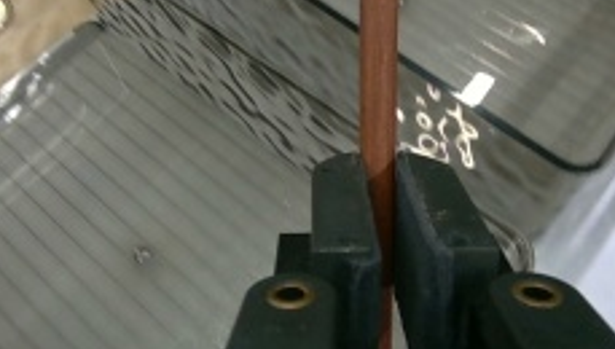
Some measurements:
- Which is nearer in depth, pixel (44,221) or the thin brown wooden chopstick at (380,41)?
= thin brown wooden chopstick at (380,41)
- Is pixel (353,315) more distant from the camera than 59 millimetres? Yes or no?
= yes
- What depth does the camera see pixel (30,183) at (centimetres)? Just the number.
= 28.2
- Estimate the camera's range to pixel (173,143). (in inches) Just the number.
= 11.2
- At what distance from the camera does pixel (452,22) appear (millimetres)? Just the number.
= 303
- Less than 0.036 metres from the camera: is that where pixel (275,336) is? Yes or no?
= no
